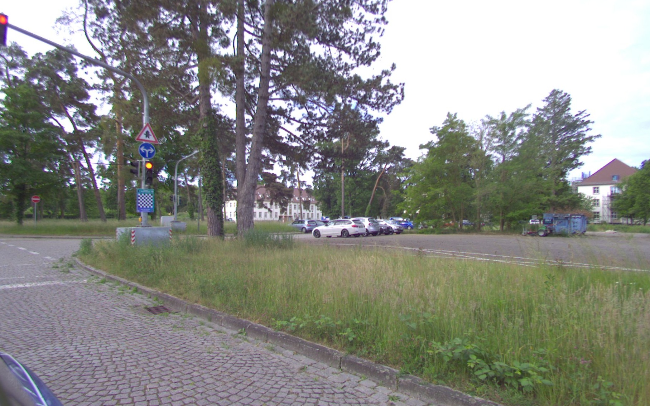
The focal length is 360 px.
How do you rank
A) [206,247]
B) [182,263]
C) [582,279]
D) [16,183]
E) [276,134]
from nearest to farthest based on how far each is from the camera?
[582,279] < [182,263] < [206,247] < [276,134] < [16,183]

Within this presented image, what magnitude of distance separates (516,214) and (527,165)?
3.68m

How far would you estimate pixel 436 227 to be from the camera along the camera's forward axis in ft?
112

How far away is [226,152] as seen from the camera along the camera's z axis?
22.7 m

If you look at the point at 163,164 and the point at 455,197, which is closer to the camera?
the point at 455,197

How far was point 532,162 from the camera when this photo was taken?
29066mm

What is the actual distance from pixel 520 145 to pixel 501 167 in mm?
4843

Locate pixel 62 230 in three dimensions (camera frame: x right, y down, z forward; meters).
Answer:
(-22.44, 2.29, 29.90)

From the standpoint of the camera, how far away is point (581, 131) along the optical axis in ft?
264

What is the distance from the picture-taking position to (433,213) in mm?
33521

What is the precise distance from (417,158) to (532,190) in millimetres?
9598

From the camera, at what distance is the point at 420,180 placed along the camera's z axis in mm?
32327

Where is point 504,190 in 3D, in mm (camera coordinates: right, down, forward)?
(13313, -896, 26904)

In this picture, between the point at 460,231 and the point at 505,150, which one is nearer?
the point at 505,150

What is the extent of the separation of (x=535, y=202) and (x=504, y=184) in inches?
168

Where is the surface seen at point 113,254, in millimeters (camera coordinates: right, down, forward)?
(-6406, 1504, 10639)

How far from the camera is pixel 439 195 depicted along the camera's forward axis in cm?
2990

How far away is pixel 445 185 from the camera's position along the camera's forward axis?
31327 mm

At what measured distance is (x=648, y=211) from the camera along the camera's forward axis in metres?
63.6

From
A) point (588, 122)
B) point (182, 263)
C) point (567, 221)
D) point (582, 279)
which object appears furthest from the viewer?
point (588, 122)

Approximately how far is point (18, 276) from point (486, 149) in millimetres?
32461

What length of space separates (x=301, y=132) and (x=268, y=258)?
12.1 meters

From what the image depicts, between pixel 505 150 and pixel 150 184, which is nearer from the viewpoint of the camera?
pixel 505 150
